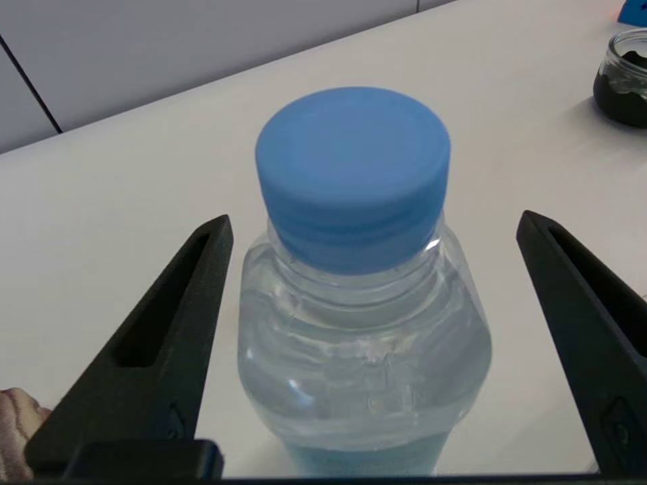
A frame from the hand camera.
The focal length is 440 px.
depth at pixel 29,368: 24.4 centimetres
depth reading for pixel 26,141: 38.9 centimetres
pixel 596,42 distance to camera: 42.7 centimetres
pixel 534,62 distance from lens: 40.9 centimetres
